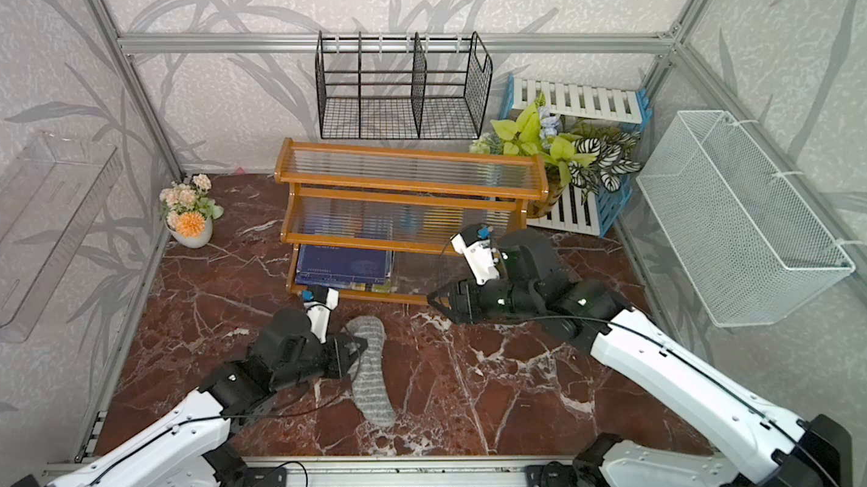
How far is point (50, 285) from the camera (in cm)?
63.8
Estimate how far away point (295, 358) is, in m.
0.637
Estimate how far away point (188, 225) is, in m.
0.987
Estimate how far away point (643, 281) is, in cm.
105.8
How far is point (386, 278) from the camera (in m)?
0.986
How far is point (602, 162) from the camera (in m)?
0.901
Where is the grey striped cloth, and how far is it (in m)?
(376, 406), 0.730 m
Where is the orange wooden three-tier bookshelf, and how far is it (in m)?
(360, 221), 1.076 m
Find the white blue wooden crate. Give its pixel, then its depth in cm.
(592, 210), 112.6 cm
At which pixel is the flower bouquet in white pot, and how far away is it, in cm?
(188, 209), 99.7 cm
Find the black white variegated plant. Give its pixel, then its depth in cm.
(611, 146), 91.3 cm
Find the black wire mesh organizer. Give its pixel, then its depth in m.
(390, 86), 1.072 m
